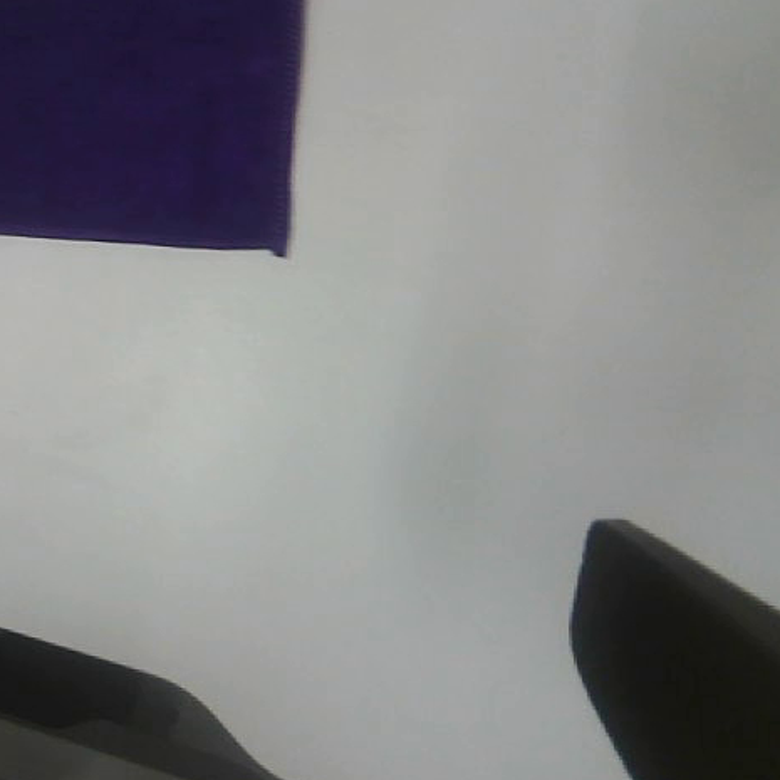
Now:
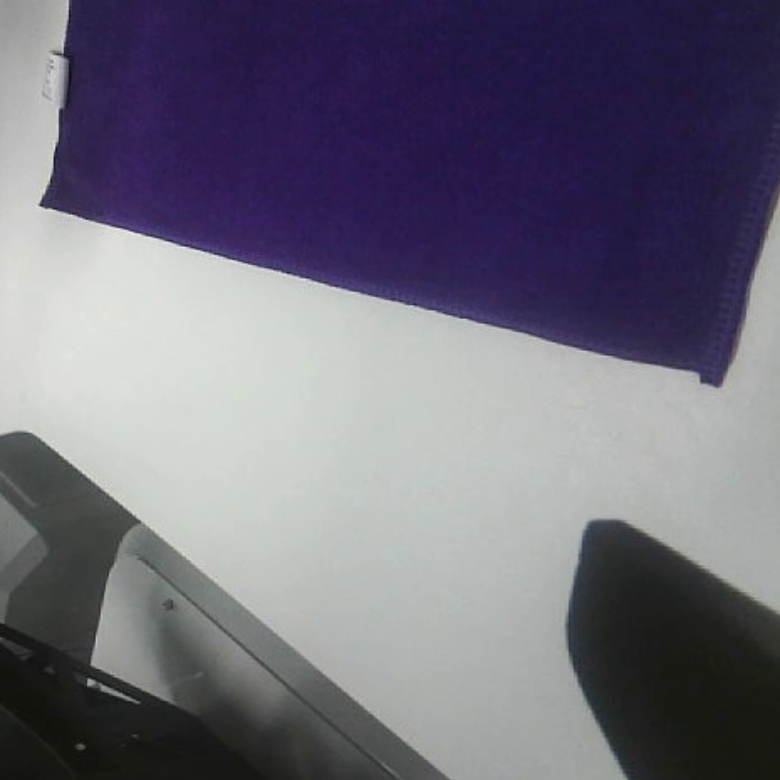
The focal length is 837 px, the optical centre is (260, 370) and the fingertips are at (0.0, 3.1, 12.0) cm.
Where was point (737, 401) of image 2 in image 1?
[304, 266]
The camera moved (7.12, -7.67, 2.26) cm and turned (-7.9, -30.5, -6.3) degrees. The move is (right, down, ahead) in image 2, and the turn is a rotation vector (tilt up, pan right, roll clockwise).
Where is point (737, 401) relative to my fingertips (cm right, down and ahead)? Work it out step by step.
Match in image 1: (304, 266)
Lens distortion: small
Corrected for the turn = (304, 266) rotated by (7.9, 30.5, 6.3) degrees = (847, 145)
Disparity in y = 145 − 401 = -256 px
Pixels from centre = 145 − 370 = -225 px
Depth = (focal length × move down − pixels from centre × move ahead) ÷ disparity = (837 × (-7.67) − (-225) × 2.26) ÷ (-256) = (-6419.79 − (-508.5)) ÷ (-256) = -5911.29 ÷ (-256) = 23.1 cm
Right of the camera ≈ 13.0 cm
Down from the camera ≈ 0.9 cm
Offset = (right, down, depth) − fingertips = (13.0, 0.9, 23.1) − (0.0, 3.1, 12.0) = (13.0, -2.2, 11.1) cm
Would the fingertips close on that exact spot? no
